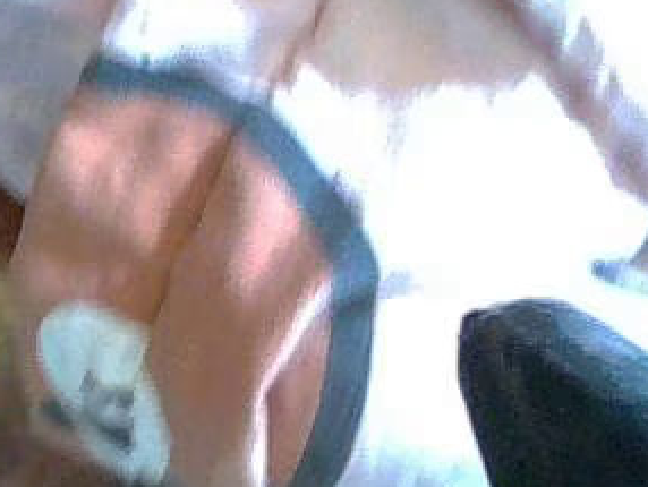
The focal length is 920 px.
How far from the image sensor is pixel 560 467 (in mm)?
84

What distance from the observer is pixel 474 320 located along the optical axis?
0.106 meters

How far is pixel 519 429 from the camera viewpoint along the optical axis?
0.302ft

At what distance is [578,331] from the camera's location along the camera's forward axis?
0.089 m

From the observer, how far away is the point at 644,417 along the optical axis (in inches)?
2.91

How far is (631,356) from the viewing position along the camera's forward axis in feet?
0.273
